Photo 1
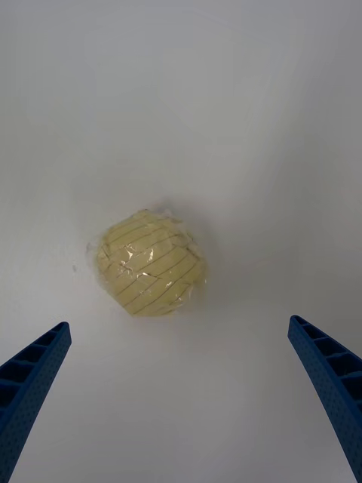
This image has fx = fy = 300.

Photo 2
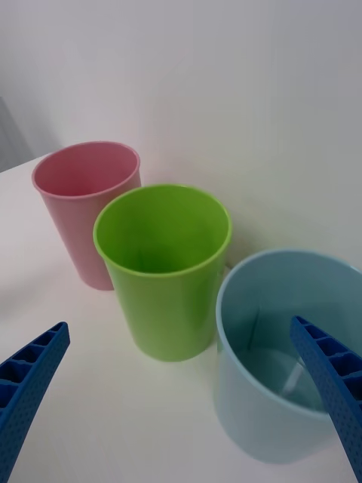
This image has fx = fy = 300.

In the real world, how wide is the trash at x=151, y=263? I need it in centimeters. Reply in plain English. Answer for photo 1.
roughly 6.0 centimetres
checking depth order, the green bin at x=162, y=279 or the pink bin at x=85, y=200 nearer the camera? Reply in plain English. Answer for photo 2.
The nearer one is the green bin.
